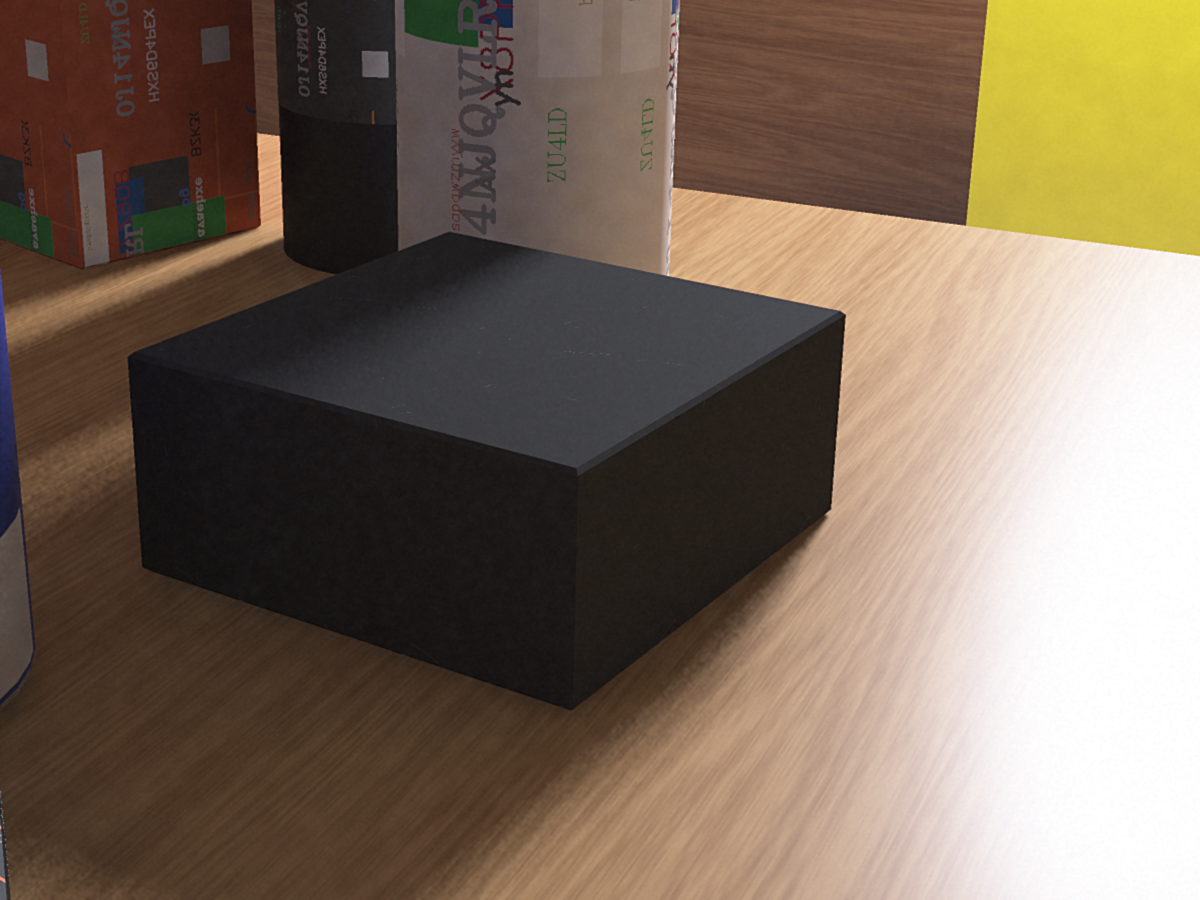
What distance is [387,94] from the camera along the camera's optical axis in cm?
48.8

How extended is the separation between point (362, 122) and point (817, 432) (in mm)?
180

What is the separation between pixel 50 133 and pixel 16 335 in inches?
2.61

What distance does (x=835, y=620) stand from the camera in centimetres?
33.5

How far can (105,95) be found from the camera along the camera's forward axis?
497 mm

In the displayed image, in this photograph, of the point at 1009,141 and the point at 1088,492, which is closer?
the point at 1088,492

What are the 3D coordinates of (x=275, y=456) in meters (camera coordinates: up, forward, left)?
(-0.001, 0.320, 0.052)

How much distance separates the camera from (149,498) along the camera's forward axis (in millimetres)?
339

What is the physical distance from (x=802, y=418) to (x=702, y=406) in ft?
0.134

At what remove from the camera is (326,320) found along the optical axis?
1.143ft

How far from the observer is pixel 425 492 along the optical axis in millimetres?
305

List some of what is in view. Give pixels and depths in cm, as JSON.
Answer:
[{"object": "box", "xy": [488, 455], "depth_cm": 29.6}]

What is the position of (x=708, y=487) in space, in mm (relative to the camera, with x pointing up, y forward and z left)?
(-6, 327, -18)

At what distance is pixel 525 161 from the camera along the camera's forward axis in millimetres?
423

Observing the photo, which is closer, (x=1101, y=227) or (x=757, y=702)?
(x=757, y=702)

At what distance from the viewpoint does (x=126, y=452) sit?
15.58 inches

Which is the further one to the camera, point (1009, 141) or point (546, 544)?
point (1009, 141)

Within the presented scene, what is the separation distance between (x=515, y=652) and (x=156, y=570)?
0.247ft
